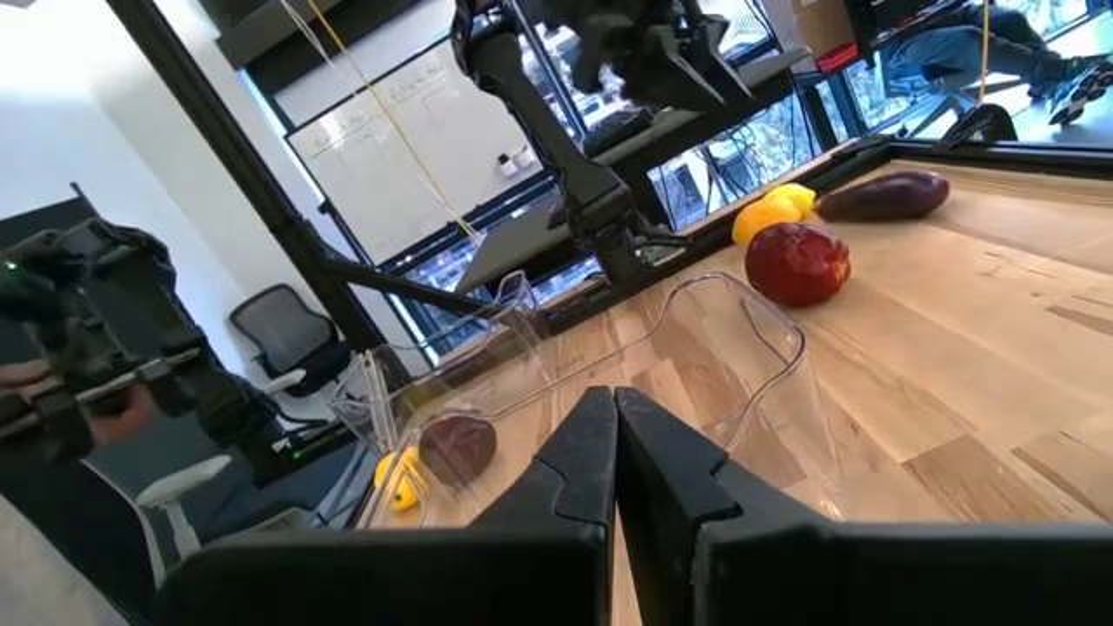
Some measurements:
After mirroring the image horizontally, which of the two has the smaller x coordinate, the dark red round fruit at (458, 444) or the bright red round fruit at (797, 258)?
=> the bright red round fruit
Which way would a fan aimed from the eggplant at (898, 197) at the dark red round fruit at (458, 444) push the air, left or right as seen by the camera?
=> left
Does the eggplant lie within pixel columns width / 2 to width?
=> yes
